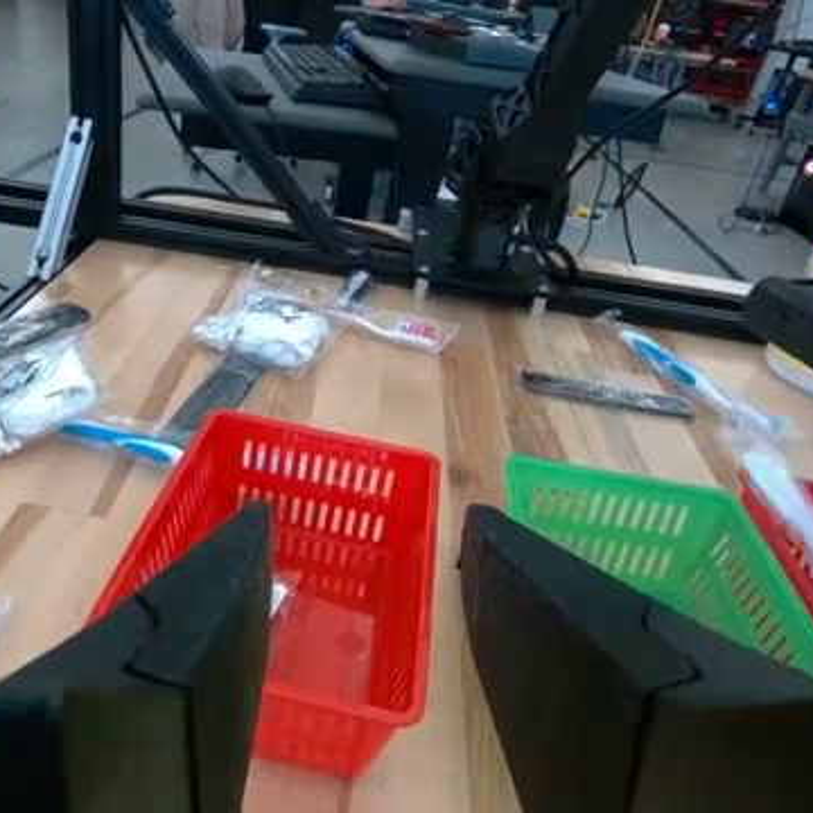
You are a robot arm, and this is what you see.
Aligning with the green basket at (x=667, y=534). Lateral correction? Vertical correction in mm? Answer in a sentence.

The lateral and vertical move bringing the gripper in line with the green basket is 169 millimetres right and 127 millimetres down.

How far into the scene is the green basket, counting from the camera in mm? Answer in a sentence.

Measured from the camera, the green basket is 357 millimetres away.

